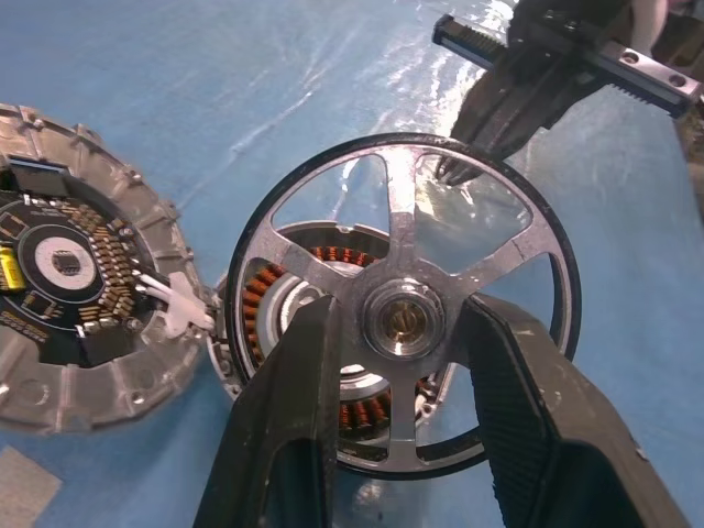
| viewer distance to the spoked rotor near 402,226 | 9.5 cm |
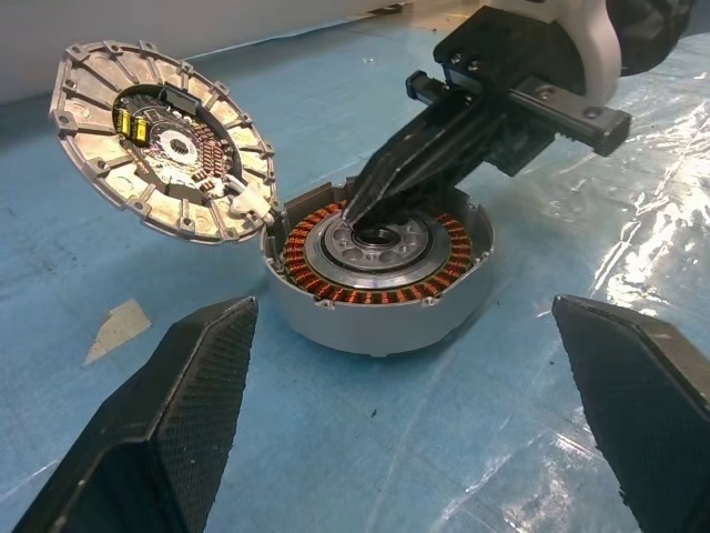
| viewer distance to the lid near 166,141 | 17.0 cm |
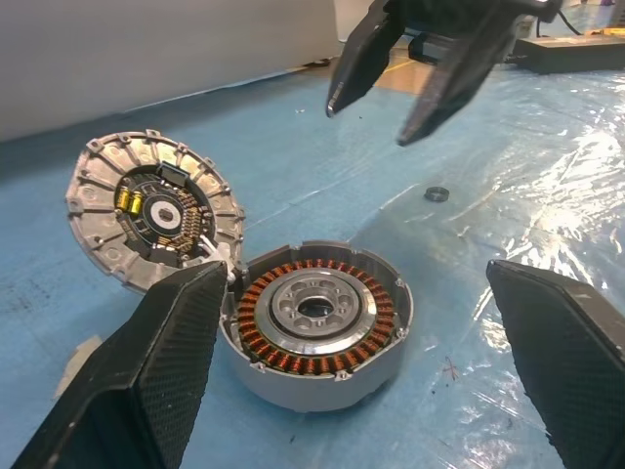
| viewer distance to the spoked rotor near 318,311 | 20.0 cm |
